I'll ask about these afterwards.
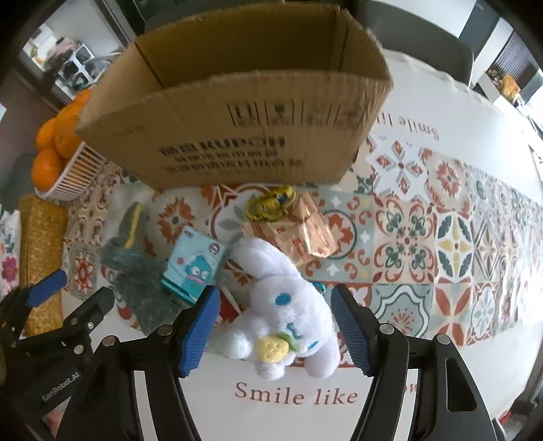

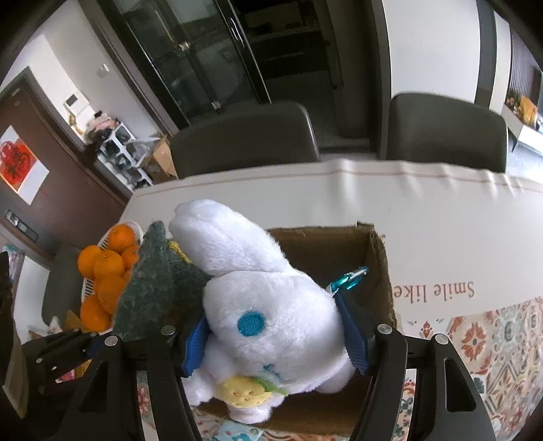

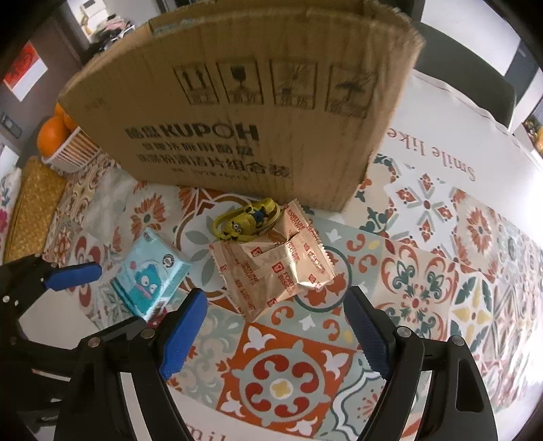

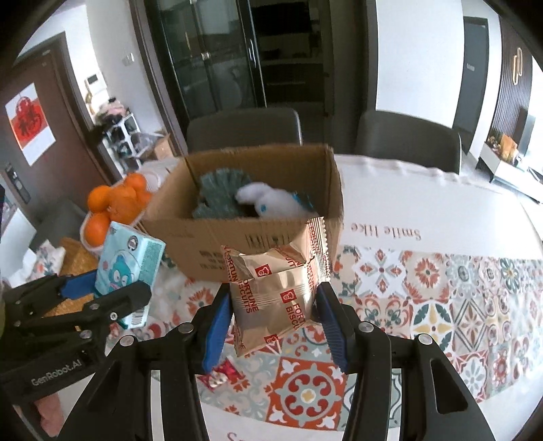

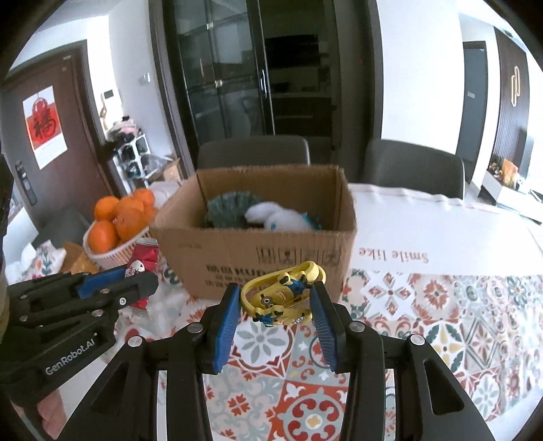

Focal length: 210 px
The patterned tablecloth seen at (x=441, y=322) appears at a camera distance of 22.2 cm.
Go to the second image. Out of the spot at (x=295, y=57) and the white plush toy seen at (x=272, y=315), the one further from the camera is the spot at (x=295, y=57).
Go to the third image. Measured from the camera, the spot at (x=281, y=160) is 11.7 cm away.
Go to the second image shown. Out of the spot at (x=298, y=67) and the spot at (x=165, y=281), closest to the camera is the spot at (x=165, y=281).
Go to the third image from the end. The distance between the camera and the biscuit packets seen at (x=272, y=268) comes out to 13.4 cm.
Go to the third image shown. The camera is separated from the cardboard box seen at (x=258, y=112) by 8.3 cm.
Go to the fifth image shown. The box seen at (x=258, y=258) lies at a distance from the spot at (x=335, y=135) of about 148.7 cm.
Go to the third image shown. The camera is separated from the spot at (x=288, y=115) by 8.1 cm.
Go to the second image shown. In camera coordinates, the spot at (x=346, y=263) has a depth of 19.9 cm.
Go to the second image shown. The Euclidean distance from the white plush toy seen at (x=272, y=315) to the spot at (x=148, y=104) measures 162.5 cm.
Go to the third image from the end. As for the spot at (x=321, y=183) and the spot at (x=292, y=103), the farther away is the spot at (x=321, y=183).
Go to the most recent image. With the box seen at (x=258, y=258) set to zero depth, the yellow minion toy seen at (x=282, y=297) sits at -9.5 cm.
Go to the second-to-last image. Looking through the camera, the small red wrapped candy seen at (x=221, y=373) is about 21.9 cm away.
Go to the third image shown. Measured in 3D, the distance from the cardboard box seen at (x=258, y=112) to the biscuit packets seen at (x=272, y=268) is 9.2 cm.
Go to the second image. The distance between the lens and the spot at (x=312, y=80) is 217.9 cm.
